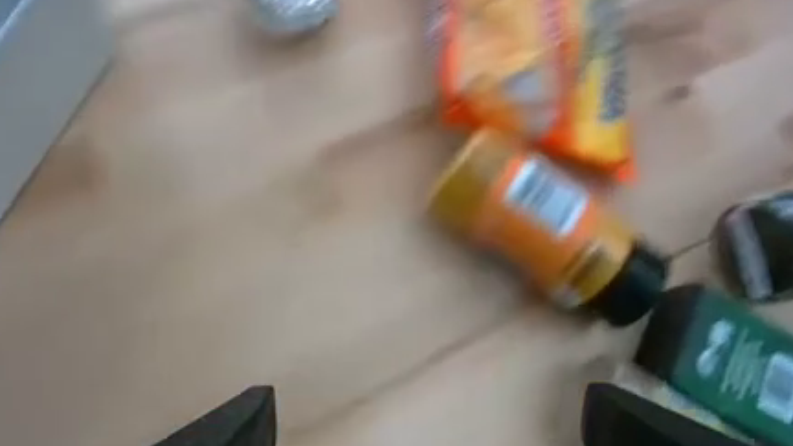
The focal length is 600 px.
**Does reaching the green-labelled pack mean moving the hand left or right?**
right

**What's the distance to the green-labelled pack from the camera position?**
29.0 cm

